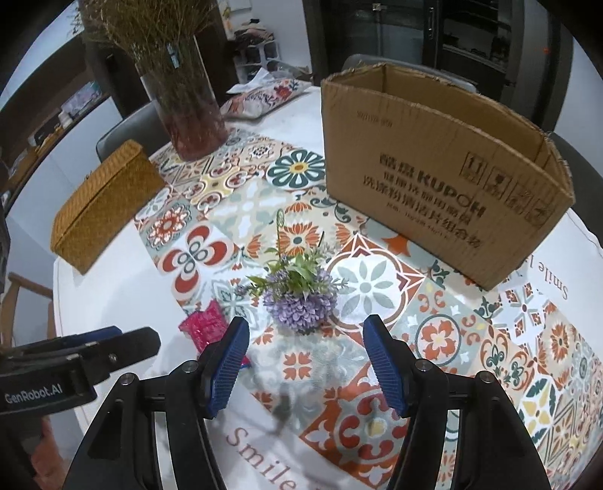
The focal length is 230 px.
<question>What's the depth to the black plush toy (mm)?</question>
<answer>not in frame</answer>
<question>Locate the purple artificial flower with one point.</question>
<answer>(300,302)</answer>
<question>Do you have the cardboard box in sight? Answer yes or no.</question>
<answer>yes</answer>
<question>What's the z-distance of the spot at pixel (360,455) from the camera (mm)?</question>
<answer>143</answer>
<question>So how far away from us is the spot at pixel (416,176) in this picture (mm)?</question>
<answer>172</answer>
